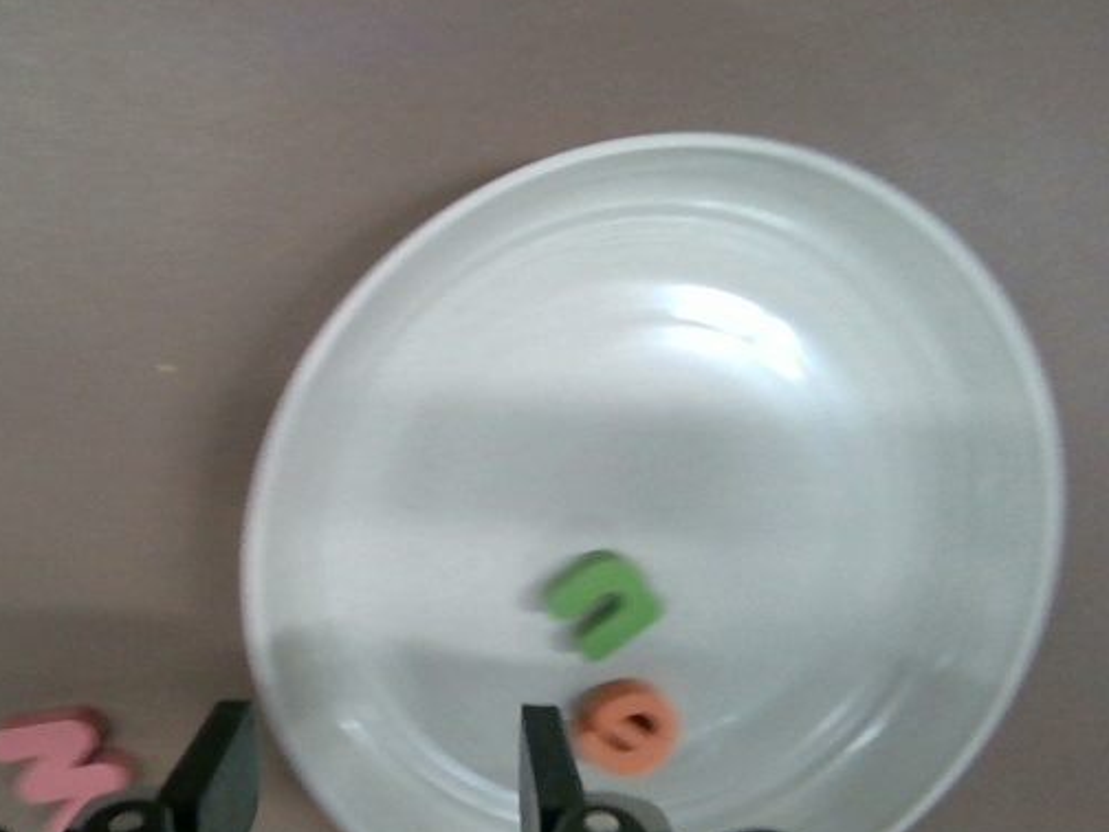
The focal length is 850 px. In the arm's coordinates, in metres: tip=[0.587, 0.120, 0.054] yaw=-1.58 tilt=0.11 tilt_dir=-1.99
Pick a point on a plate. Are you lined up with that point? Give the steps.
Plate: pixel (709, 359)
Where the gripper would land: (381, 644)
Error right in the image ≈ 0.082 m
Error up in the image ≈ 0.071 m
Image right, in the arm's axes = (cos(yaw), sin(yaw)) = (cos(-1.58), sin(-1.58)) = (-0.009, -1.000)
Image up, in the arm's axes = (-sin(yaw), cos(yaw)) = (1.000, -0.009)
Move = error right × image right + error up × image up = 0.082 × (-0.009, -1.000) + 0.071 × (1.000, -0.009) = (0.070, -0.083) m
Target = tip + move = (0.587, 0.120) + (0.070, -0.083) = (0.657, 0.037) m
Distance to move = √(0.070² + (-0.083)²) = 0.109 m
Lined up (within 0.02 m)? 0.109 ≥ 0.02, so no
